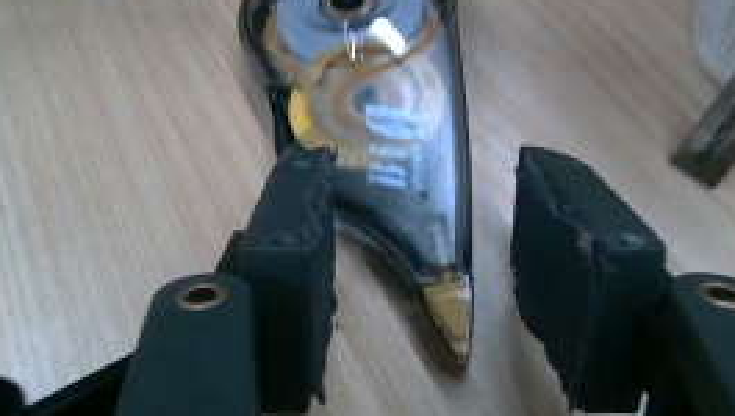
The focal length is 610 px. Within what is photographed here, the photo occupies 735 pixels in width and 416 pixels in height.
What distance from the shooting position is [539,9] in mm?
142

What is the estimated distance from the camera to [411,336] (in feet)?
0.354

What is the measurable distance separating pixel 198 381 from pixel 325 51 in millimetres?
83

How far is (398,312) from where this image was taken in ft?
0.363

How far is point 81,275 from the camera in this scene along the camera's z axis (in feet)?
0.401

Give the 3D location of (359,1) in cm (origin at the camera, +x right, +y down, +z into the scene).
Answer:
(-0.2, -4.5, 12.7)

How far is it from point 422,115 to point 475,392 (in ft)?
0.164

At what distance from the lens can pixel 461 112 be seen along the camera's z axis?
11.4 cm

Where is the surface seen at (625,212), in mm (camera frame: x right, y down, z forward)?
(32, 0, 73)

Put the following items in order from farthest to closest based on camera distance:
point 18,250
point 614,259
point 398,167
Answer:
point 18,250 → point 398,167 → point 614,259

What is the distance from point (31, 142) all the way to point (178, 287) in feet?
0.315

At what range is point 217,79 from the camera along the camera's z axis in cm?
14.3

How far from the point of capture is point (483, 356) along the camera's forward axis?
0.344ft

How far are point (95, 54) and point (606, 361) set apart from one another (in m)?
0.139

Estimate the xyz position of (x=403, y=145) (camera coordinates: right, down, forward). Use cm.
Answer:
(0.6, -1.1, 10.8)

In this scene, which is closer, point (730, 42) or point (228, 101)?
point (730, 42)

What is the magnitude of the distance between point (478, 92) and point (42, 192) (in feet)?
0.324

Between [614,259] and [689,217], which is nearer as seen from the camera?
[614,259]

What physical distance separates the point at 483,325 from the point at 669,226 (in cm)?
4.0

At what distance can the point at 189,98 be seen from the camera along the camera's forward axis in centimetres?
14.2

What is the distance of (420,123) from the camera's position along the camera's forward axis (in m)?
0.113

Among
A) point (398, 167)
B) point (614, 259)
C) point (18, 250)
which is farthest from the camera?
point (18, 250)
